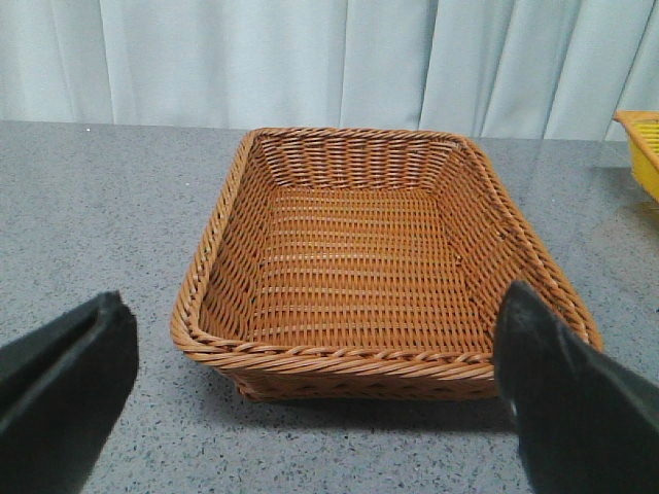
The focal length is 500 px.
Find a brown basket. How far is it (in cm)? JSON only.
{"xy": [360, 254], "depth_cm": 44.1}
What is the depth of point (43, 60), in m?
0.66
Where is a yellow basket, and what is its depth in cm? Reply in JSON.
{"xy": [642, 124], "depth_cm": 58.3}
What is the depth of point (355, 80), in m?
0.69
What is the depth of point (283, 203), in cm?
51.3
